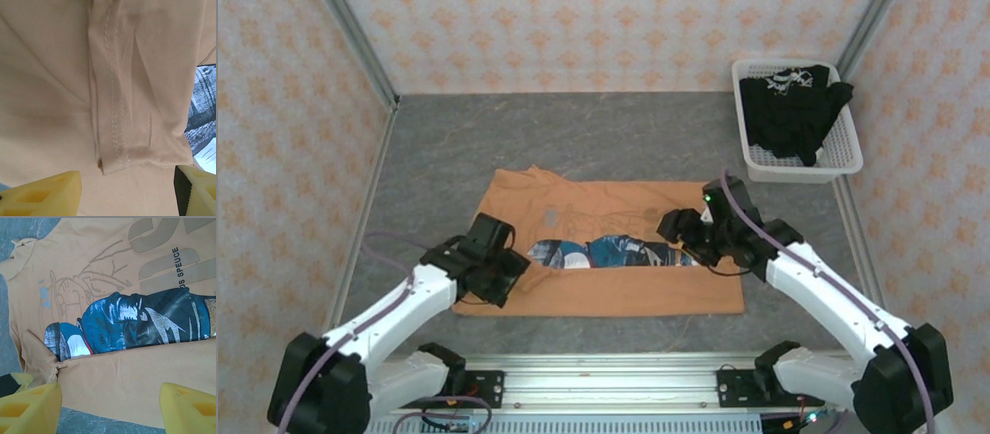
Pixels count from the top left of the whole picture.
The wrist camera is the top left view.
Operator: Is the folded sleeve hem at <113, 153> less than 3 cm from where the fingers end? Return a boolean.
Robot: false
